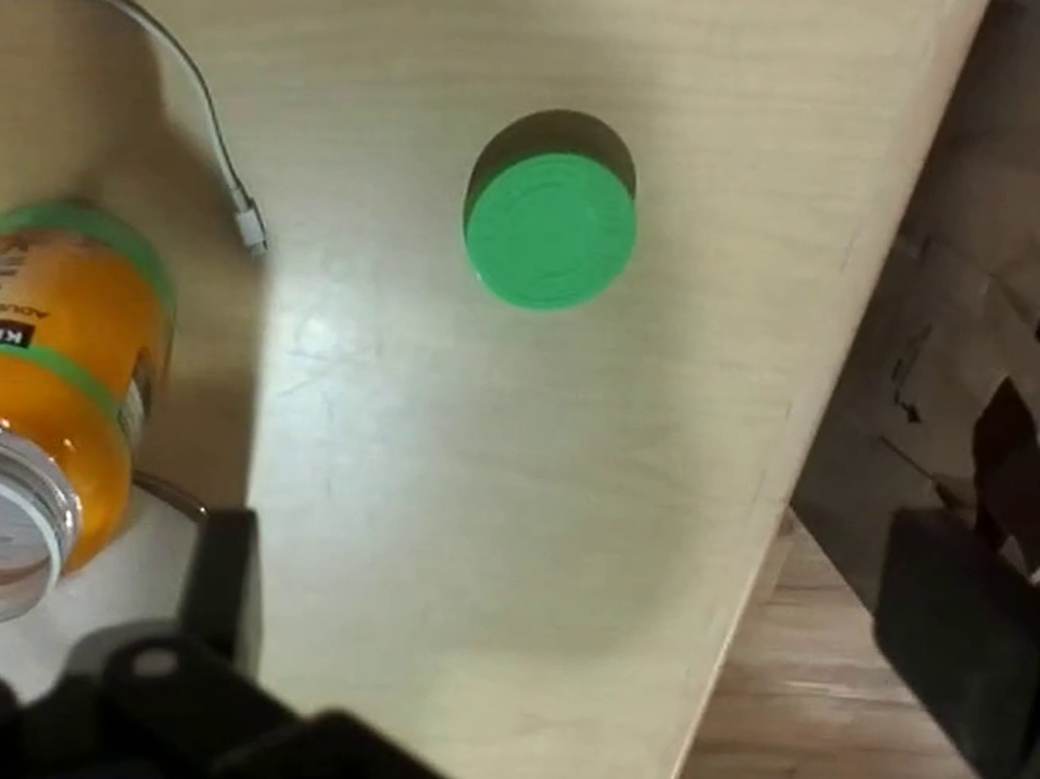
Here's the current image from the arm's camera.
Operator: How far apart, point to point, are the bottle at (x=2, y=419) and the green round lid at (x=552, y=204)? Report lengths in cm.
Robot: I'd say 23.5 centimetres.
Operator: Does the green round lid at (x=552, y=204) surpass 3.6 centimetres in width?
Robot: yes
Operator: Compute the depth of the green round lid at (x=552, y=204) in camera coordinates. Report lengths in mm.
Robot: That's 465 millimetres.
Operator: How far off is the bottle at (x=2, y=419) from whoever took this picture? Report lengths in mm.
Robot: About 357 millimetres.
